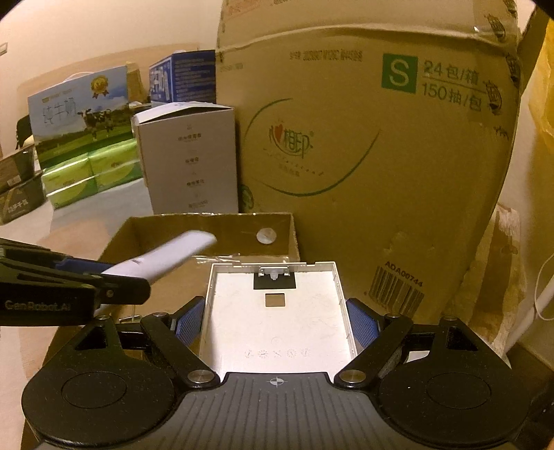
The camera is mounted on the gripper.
Depth-wise, the flat white tray-like cover at [277, 322] or the spot at [194, 315]: which comes first?
the spot at [194, 315]

distance camera the spot at [439, 189]
In inches, please.
6.1 inches

Say the depth of the spot at [225, 182]. In inches, please.
14.6 inches

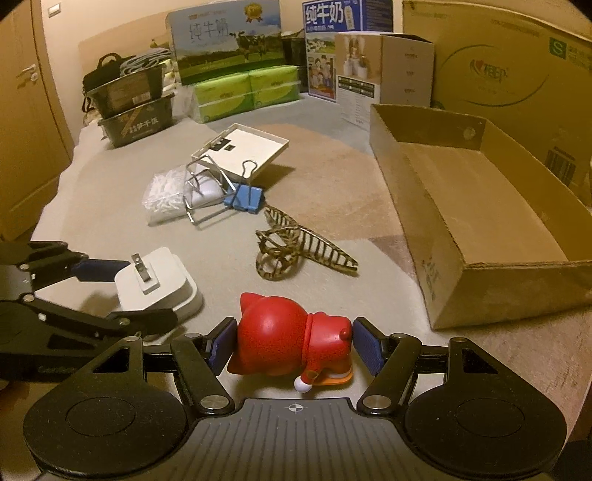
Depth-wise, the figurine at [292, 335] or the spot at [214, 69]: which comes first?
the figurine at [292, 335]

distance camera the spot at [312, 167]
In inches, please.
13.9 inches

Say the depth of the spot at [262, 83]. In inches, please.
21.9 inches

